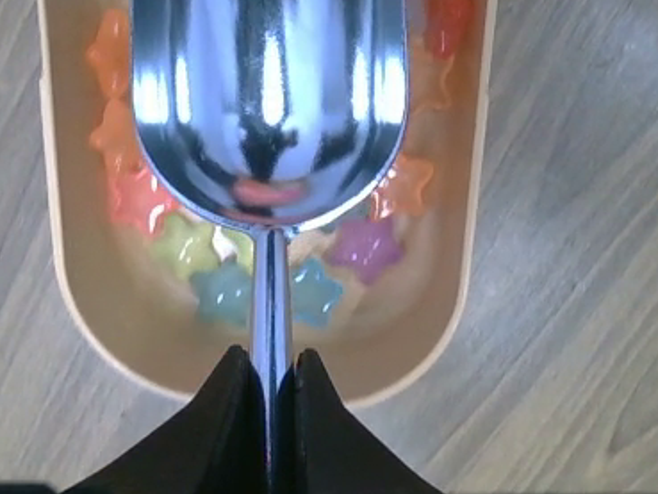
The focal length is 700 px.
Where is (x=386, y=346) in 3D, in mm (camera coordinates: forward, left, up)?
(197, -16, -28)

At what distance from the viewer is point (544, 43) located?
0.632 ft

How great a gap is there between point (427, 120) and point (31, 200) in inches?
4.82

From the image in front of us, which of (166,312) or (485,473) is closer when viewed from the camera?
(166,312)

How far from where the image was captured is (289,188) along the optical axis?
0.463 ft

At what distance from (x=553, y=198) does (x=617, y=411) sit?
0.07 metres

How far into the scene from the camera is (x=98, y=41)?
0.18m

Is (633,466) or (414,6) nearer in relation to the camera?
(414,6)

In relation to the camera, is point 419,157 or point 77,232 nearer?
point 77,232

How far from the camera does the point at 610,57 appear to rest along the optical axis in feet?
0.63

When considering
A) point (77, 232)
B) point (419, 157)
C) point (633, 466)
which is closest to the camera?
point (77, 232)

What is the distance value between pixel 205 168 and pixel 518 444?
0.15 metres

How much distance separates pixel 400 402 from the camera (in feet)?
0.75

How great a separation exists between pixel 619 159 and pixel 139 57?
0.14 meters

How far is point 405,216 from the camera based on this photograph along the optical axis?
0.20m

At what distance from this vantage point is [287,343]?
13.9cm

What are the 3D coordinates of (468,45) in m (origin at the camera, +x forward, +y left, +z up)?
(0.181, -0.035, 0.051)

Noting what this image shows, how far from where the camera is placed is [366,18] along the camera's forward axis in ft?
0.45

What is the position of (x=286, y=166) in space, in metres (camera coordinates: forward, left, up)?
(0.141, 0.009, 0.016)

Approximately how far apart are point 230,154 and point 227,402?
0.05 m

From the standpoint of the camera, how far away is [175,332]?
20.1cm

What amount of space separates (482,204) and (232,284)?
0.08 m

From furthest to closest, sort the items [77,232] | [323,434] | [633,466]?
[633,466] → [77,232] → [323,434]
